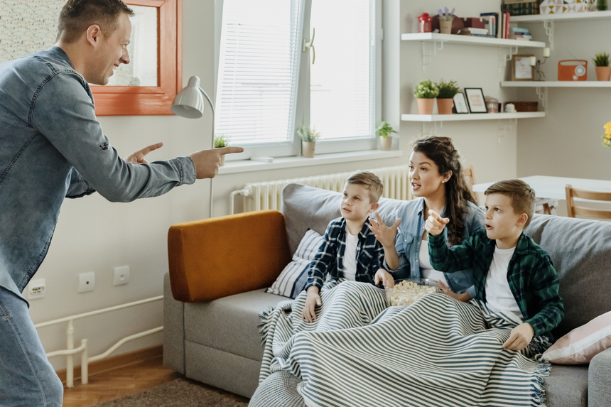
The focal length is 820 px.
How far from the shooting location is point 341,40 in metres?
5.24

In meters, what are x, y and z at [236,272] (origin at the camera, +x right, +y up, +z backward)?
(-0.30, -0.30, -3.58)

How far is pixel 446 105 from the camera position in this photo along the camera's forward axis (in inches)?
213

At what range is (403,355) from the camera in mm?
2589

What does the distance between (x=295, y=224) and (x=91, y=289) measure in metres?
0.97

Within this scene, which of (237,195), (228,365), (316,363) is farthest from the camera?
(237,195)

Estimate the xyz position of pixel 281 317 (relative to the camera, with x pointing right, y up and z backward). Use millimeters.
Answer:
(-89, -428, -3085)

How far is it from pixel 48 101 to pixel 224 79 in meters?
2.78

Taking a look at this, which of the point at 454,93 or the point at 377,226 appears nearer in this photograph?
the point at 377,226

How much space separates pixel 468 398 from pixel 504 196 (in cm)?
68

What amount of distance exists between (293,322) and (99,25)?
1396 millimetres

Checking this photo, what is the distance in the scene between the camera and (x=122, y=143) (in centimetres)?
382

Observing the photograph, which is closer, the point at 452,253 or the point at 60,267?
the point at 452,253

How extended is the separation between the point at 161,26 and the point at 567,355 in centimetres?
244

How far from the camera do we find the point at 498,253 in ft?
9.09

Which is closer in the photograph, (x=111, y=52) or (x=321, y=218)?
(x=111, y=52)

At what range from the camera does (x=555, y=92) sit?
6.23 metres

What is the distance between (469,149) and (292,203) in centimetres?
255

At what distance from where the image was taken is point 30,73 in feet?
6.18

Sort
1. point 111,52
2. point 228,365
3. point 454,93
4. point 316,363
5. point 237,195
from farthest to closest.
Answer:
point 454,93 → point 237,195 → point 228,365 → point 316,363 → point 111,52

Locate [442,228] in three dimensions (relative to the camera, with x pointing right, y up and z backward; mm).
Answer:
(450, -81, -2674)

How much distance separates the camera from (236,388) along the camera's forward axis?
3.39 meters

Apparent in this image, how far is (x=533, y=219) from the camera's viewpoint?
2930mm
